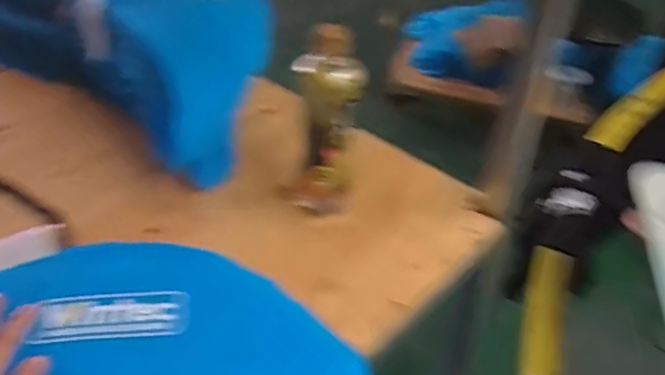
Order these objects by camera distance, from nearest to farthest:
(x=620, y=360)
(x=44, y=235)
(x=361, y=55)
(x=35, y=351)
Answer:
(x=35, y=351) < (x=44, y=235) < (x=620, y=360) < (x=361, y=55)

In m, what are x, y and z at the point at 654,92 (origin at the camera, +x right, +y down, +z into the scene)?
(0.650, -0.191, 1.225)

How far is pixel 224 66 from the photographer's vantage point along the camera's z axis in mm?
784

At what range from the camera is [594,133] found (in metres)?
1.139

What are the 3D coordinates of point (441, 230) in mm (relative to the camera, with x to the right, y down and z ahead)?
(127, 50, 709)

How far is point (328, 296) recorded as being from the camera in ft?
2.055

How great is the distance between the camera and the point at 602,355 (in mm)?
1402

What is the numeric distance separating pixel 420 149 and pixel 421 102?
203 millimetres

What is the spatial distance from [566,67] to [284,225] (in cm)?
164.4

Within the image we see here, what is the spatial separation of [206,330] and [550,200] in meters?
0.617

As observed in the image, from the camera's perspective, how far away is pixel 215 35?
0.795 m

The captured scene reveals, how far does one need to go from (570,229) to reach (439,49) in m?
1.670

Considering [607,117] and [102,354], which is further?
[607,117]

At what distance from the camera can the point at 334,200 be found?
0.718 m

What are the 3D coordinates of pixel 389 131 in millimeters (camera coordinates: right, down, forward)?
(237, -234, 2533)

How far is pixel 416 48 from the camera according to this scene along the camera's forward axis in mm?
2597

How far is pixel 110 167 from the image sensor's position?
0.793 meters

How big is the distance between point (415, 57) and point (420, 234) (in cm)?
200.3

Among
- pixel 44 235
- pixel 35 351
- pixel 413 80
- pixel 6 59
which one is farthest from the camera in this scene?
pixel 413 80

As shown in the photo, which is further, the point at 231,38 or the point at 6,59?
the point at 6,59

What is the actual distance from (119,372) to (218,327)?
0.088 meters

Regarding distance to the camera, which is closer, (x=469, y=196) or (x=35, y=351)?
(x=35, y=351)

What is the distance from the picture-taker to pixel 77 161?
0.786 metres
